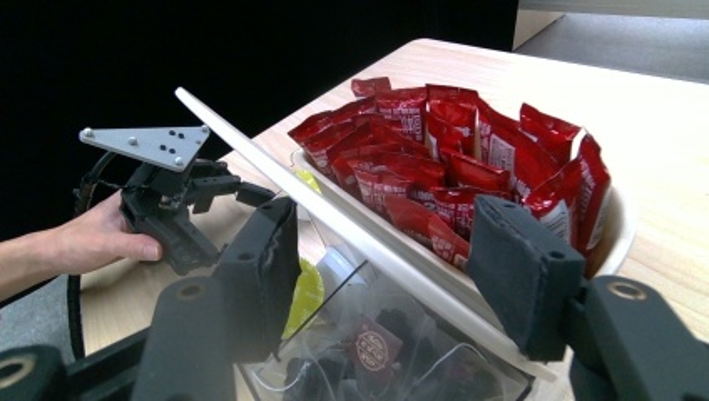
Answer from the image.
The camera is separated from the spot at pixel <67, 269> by 12.7 in.
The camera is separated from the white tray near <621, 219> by 4.9 in.
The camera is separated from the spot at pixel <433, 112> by 6.8 in.
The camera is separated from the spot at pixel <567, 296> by 2.9 in.
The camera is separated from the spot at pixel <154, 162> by 10.8 in.
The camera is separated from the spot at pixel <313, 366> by 6.3 in.
